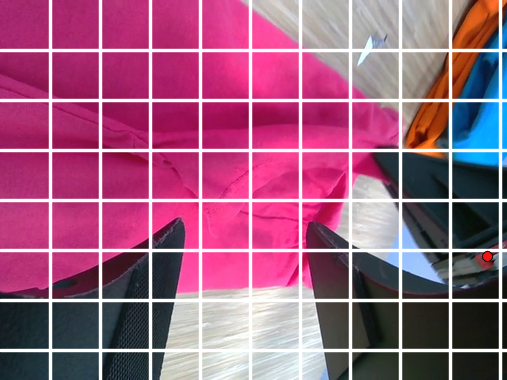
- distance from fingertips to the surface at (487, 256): 12 cm
